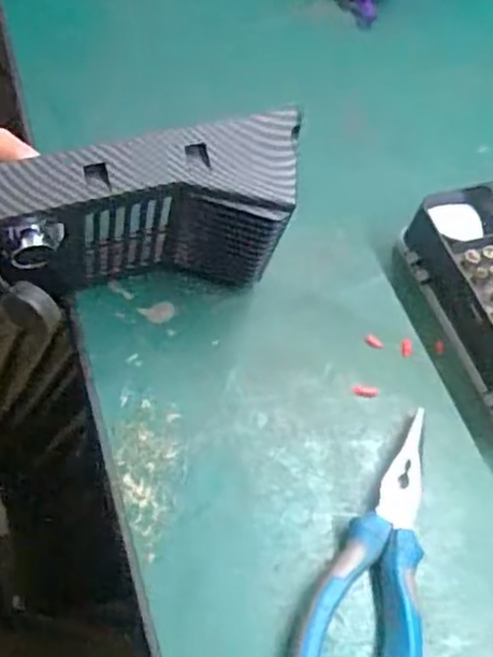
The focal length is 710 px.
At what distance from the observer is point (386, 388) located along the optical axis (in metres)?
0.408

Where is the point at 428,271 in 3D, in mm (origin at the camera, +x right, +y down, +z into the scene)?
(105, -34, 430)

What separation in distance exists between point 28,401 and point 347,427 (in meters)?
0.413

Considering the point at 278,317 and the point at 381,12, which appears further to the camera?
the point at 381,12

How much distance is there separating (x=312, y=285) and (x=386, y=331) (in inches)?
1.98

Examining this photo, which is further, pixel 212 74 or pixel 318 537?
pixel 212 74

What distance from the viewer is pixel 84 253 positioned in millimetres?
362

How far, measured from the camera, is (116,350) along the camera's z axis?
15.33 inches

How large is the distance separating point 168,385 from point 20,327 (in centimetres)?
35.8

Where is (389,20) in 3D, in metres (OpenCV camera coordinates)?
(0.116, -0.252, 0.582)

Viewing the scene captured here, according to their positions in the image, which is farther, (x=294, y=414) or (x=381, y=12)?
(x=381, y=12)

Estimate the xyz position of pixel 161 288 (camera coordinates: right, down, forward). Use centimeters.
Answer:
(-5.0, -2.3, 41.1)

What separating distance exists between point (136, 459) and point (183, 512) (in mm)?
35

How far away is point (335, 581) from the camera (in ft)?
1.102

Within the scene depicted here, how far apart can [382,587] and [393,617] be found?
0.043 ft

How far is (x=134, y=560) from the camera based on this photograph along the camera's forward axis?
0.343m

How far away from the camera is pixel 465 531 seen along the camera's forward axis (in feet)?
1.234

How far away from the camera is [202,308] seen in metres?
0.412

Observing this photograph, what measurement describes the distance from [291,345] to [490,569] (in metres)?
0.147

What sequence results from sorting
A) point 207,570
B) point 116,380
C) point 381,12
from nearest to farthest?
point 207,570
point 116,380
point 381,12

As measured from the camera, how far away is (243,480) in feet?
1.210

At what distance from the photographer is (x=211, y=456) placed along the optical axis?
0.372m

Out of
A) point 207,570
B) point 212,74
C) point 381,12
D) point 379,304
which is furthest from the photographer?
point 212,74
